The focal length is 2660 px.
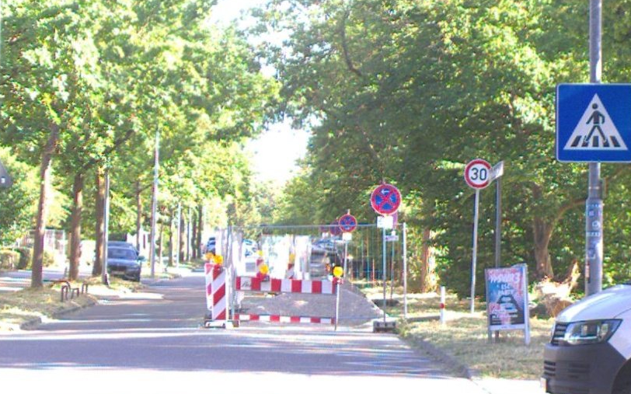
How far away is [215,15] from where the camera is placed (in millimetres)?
73690

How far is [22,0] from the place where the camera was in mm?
54719

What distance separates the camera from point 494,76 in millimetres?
58999

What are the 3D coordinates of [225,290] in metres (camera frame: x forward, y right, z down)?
(58.86, -1.98, 2.05)

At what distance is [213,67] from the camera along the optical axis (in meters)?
75.5

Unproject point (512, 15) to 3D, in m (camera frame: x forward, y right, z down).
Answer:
(59.68, 4.40, -4.01)

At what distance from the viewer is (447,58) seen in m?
61.3

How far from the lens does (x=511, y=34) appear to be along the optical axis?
58845 mm

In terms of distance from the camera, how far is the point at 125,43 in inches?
2459

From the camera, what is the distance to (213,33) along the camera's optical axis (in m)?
73.8

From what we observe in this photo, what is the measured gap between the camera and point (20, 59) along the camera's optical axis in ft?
179
